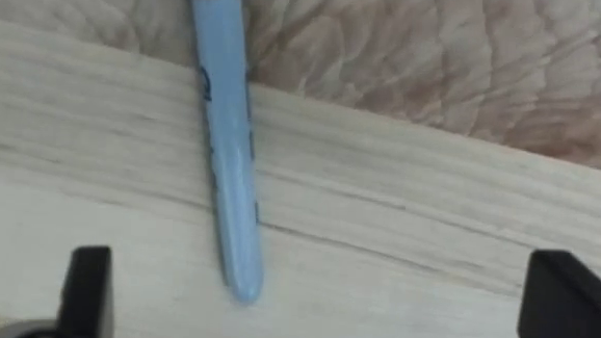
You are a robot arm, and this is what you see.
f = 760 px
**The surface at <412, 44> is how far from the camera? Answer in a sentence.**
The image puts the surface at <412, 44> at a depth of 20 cm.

**What's the distance from my viewpoint to the surface at <167, 138>? Answer in a sentence.**
From the lens, the surface at <167, 138> is about 20 cm away.

**How far from the camera would you say the surface at <438, 280> is? Tell me briefly.**
The surface at <438, 280> sits 23 cm from the camera.

**Taking 30 cm as the threshold, is the surface at <133, 229> beyond it from the camera? Write 1 for yes and 0 for no.**
0

**What distance is the surface at <214, 318> from the camera at? Answer in a sentence.**
The range from the camera to the surface at <214, 318> is 22 cm.

**I want to know how far the surface at <417, 191> is from the camera. Answer in a sentence.**
In this image, the depth of the surface at <417, 191> is roughly 22 cm.

**dist the surface at <412, 44> to the surface at <417, 191>? Answer in a sentence.**
The real-world distance between the surface at <412, 44> and the surface at <417, 191> is approximately 4 cm.

**Please report the distance between the lens and the surface at <404, 145>. Answer in a sentence.**
Looking through the camera, the surface at <404, 145> is about 21 cm away.

